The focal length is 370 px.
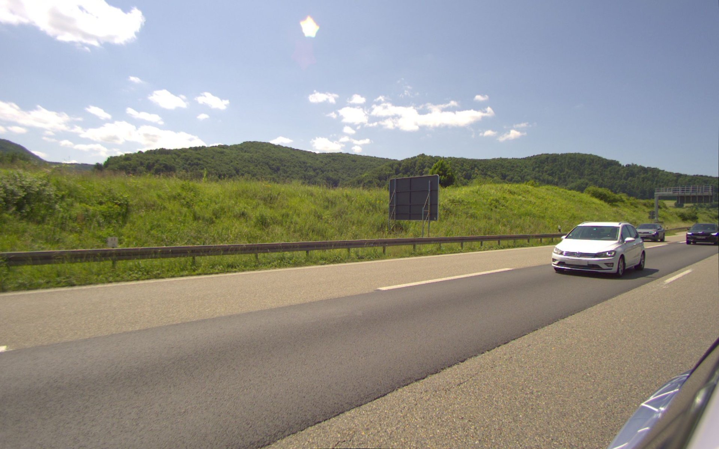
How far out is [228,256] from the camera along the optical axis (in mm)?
11794

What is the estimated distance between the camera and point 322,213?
65.6 feet

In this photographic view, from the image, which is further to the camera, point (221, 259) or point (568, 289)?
point (221, 259)

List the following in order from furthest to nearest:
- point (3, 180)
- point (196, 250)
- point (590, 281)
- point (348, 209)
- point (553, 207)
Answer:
point (553, 207) → point (348, 209) → point (3, 180) → point (196, 250) → point (590, 281)

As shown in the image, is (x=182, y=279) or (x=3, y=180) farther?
(x=3, y=180)

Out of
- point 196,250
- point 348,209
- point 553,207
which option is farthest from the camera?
point 553,207

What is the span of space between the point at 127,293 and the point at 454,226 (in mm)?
20961

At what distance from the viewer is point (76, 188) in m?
13.6

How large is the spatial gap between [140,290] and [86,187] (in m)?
8.86

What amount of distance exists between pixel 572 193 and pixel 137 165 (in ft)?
196

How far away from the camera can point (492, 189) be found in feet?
134

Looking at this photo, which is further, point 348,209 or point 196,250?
point 348,209

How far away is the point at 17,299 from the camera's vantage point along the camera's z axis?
23.2ft

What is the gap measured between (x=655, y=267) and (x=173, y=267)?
15.2 meters

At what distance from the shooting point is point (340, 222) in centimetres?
1989

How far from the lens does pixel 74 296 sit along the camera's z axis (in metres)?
7.32

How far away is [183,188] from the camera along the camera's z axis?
1683 centimetres

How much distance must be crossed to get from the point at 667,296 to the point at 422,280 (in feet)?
16.4

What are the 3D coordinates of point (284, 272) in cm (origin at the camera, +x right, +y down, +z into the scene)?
(-207, 148, 1093)

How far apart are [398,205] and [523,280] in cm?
1286

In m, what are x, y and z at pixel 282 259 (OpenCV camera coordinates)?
(-2.45, 1.26, 12.59)

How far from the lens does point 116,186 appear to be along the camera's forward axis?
1486 centimetres

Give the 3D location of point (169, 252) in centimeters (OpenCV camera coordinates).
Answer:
(-522, 88, 1050)
